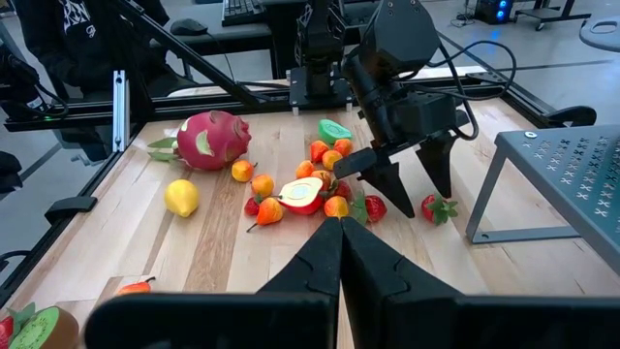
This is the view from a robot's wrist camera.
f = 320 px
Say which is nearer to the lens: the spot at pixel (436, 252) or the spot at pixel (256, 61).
the spot at pixel (436, 252)
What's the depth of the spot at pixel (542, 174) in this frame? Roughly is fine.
about 230 millimeters
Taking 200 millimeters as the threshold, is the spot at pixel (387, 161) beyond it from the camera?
yes
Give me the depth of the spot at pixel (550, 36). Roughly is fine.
about 3693 millimeters
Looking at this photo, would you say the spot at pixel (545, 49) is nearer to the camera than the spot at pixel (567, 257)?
no
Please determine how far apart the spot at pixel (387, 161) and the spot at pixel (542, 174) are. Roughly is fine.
about 154 millimeters
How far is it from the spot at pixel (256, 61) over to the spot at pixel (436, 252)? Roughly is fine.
about 901 millimeters
